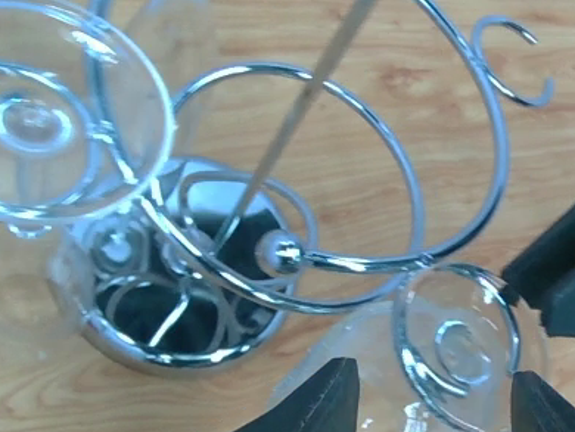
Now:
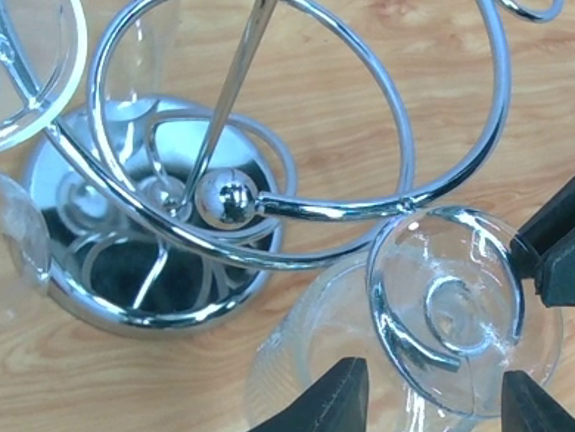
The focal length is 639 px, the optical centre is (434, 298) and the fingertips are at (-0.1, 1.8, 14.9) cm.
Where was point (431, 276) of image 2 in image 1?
[440, 320]
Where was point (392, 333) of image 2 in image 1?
[413, 365]
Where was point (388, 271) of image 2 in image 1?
[408, 315]
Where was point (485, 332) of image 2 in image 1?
[485, 368]
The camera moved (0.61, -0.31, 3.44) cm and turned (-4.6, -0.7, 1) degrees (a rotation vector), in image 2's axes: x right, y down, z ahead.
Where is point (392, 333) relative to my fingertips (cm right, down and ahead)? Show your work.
In image 1: (413, 365)
Lens distortion: small
Corrected for the turn = (413, 365) rotated by (4.6, 0.7, -1) degrees = (422, 314)
Parallax in x = 422 - 392 = 30 px
Pixels from centre = 422 - 434 = -12 px
Depth = (focal length * move right - pixels from centre * move ahead) / parallax = (639 * 0.61 - (-12) * 3.44) / 30 = (389.79 - (-41.28)) / 30 = 431.07 / 30 = 14.4 cm
Right of the camera = (x - centre x) * depth / focal length = (392 - 434) * 14.4 / 639 = -0.9 cm
Down from the camera = (y - centre y) * depth / focal length = (333 - 298) * 14.4 / 639 = 0.8 cm
From the fingertips = (right, down, depth) - fingertips = (-0.9, 0.8, 14.4) - (-0.1, 1.8, 14.9) = (-0.8, -1.0, -0.5) cm
Would closing now pinch that exact spot? maybe
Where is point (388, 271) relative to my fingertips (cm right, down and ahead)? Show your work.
In image 1: (408, 315)
Lens distortion: small
Corrected for the turn = (408, 315) rotated by (4.6, 0.7, -1) degrees = (416, 264)
Parallax in x = 416 - 388 = 28 px
Pixels from centre = 416 - 434 = -18 px
Depth = (focal length * move right - pixels from centre * move ahead) / parallax = (639 * 0.61 - (-18) * 3.44) / 28 = (389.79 - (-61.92)) / 28 = 451.71 / 28 = 16.1 cm
Right of the camera = (x - centre x) * depth / focal length = (388 - 434) * 16.1 / 639 = -1.2 cm
Down from the camera = (y - centre y) * depth / focal length = (271 - 298) * 16.1 / 639 = -0.7 cm
From the fingertips = (right, down, depth) - fingertips = (-1.2, -0.7, 16.1) - (-0.1, 1.8, 14.9) = (-1.1, -2.5, 1.2) cm
Would closing now pinch that exact spot? no
